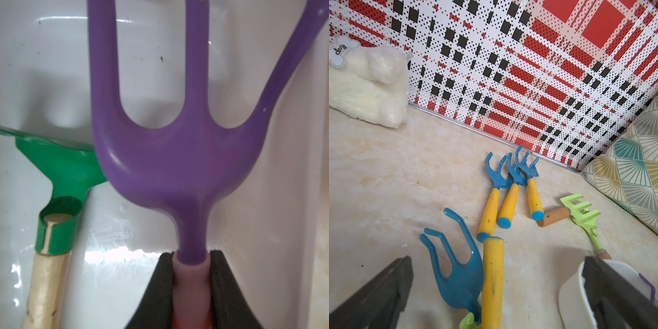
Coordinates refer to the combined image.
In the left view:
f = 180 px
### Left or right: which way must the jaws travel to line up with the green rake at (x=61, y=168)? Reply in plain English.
To bring the tool in line with the green rake at (x=61, y=168), nudge it left.

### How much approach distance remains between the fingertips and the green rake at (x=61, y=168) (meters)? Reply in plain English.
The gripper's remaining advance to be level with the green rake at (x=61, y=168) is 0.023m.

